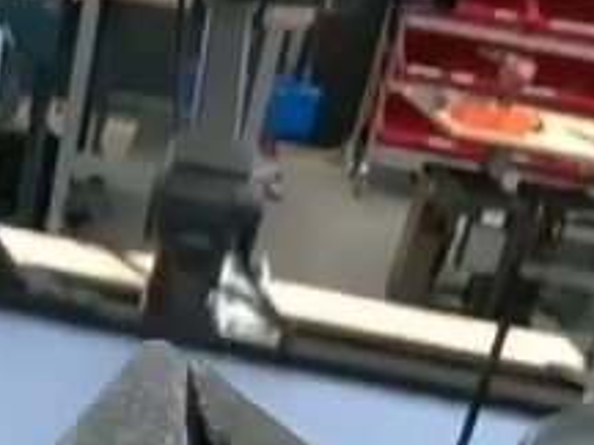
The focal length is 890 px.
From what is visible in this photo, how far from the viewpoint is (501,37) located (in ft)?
13.76

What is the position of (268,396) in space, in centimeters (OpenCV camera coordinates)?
(-2.3, 12.8, 66.6)

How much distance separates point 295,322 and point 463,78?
3.44 m

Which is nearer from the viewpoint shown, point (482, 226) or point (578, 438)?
point (578, 438)

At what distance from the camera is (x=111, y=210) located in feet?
9.85

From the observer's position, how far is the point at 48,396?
583mm

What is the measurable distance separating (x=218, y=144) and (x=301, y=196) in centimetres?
346.7

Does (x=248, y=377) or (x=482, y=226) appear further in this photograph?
(x=482, y=226)

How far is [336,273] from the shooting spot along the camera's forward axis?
333.2cm

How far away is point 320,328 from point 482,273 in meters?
2.36

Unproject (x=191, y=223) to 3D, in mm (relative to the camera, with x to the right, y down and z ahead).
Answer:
(-81, 1, 679)

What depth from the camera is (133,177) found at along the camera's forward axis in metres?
2.87

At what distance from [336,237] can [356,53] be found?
45.66 inches

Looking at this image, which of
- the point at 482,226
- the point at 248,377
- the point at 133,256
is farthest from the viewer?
the point at 482,226

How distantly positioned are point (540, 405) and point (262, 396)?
9.03 inches

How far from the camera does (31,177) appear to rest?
274.6 cm

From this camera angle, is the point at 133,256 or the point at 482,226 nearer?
the point at 133,256

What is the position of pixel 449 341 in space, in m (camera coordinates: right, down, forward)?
(0.123, 0.102, 0.811)

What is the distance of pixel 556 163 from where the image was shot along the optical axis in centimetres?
322.4

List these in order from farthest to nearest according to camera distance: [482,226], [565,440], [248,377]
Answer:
[482,226]
[248,377]
[565,440]

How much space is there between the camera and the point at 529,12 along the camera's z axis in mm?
4190

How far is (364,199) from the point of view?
4.39 metres

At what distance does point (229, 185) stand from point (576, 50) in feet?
12.47
